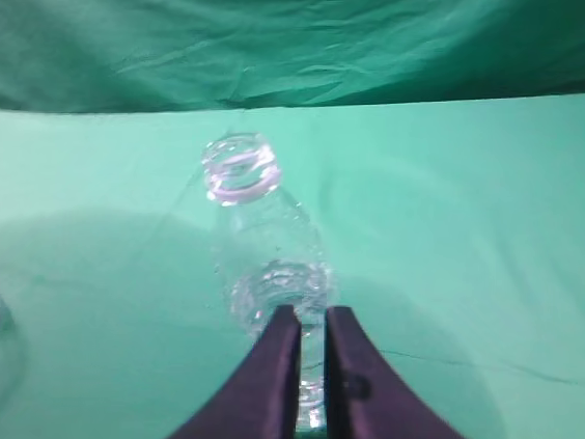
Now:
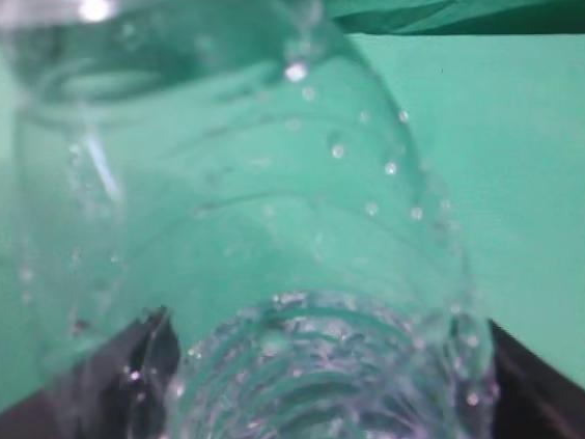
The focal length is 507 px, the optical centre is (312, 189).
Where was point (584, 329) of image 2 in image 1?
[405, 274]
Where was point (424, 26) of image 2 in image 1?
[323, 99]
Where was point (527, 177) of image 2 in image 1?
[383, 200]
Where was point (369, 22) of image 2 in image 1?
[285, 97]
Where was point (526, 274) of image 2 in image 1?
[380, 252]
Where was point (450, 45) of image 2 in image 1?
[341, 113]
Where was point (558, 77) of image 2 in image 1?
[404, 135]
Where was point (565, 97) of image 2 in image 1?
[407, 148]
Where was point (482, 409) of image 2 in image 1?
on the gripper
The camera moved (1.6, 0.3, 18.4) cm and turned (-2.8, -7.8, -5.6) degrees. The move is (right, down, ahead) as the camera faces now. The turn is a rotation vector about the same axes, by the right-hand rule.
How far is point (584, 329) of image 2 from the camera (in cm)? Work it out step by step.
Same point in image 1: (405, 274)
Lens distortion: small
Without the rotation = (405, 274) rotated by (2.8, 7.8, 5.6) degrees = (470, 263)
Parallax in x = 470 − 584 = -114 px
Pixels from centre = 470 − 312 = 158 px
Depth = (focal length × move right − pixels from centre × move ahead) ÷ parallax = (507 × 1.6 − 158 × 18.4) ÷ (-114) = (811.2 − 2907.2) ÷ (-114) = -2096 ÷ (-114) = 18.4 cm
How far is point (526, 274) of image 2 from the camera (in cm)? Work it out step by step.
Same point in image 1: (380, 252)
Lens distortion: small
Without the rotation = (380, 252) rotated by (2.8, 7.8, 5.6) degrees = (446, 238)
Parallax in x = 446 − 526 = -80 px
Pixels from centre = 446 − 312 = 134 px
Depth = (focal length × move right − pixels from centre × move ahead) ÷ parallax = (507 × 1.6 − 134 × 18.4) ÷ (-80) = (811.2 − 2465.6) ÷ (-80) = -1654.4 ÷ (-80) = 20.7 cm
